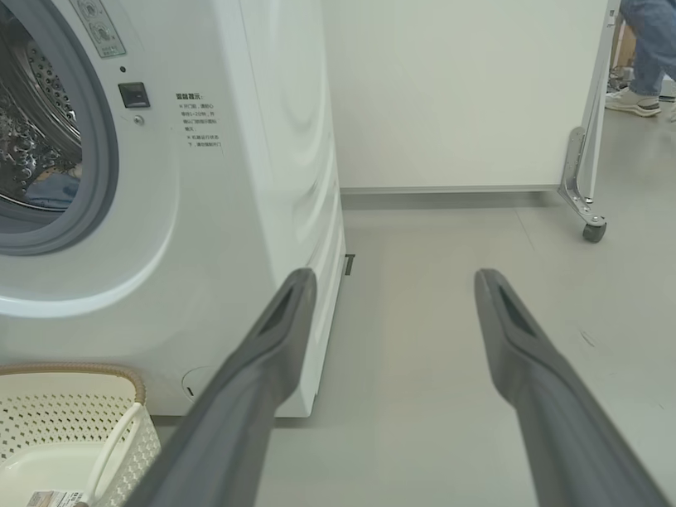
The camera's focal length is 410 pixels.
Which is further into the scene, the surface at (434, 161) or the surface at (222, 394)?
surface at (434, 161)

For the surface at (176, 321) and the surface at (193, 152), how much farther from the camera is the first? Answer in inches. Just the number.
4.8

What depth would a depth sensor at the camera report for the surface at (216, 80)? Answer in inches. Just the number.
12.5

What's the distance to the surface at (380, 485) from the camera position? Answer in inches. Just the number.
19.8

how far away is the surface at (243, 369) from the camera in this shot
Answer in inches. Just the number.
3.0

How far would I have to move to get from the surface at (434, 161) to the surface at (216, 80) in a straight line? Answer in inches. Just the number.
29.9

